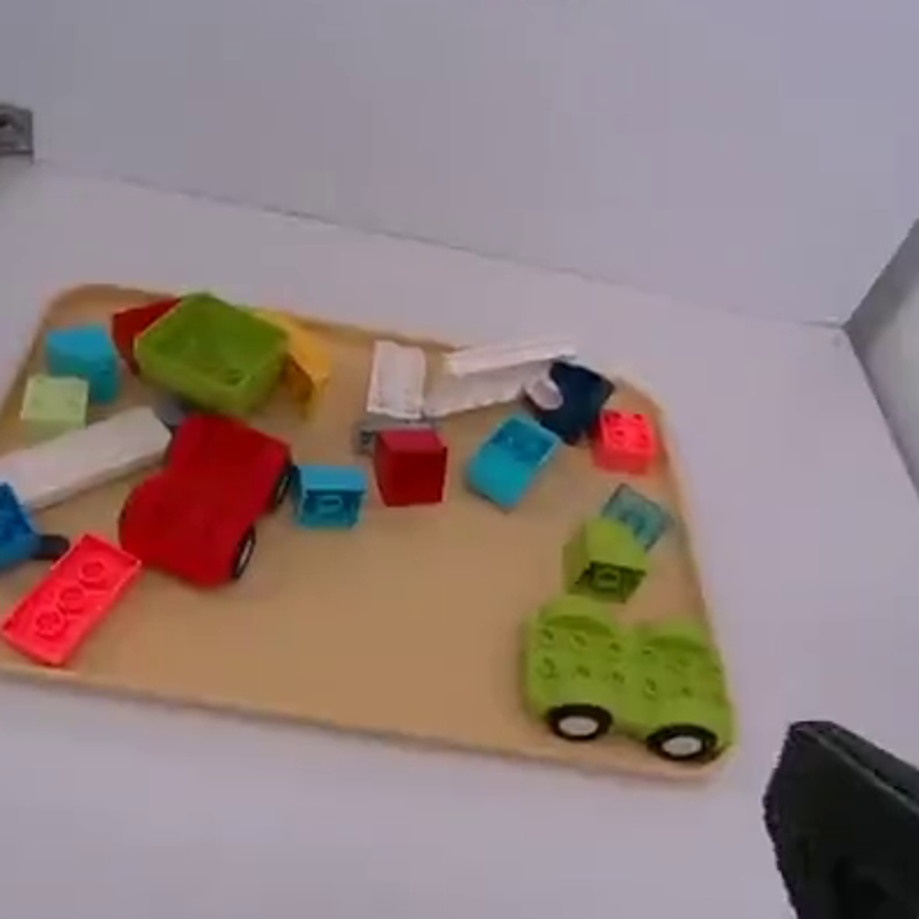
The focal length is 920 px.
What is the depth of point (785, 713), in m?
0.447
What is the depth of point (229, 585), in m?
0.439
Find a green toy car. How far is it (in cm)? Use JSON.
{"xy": [601, 675], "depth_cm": 40.9}
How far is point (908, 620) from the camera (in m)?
0.503
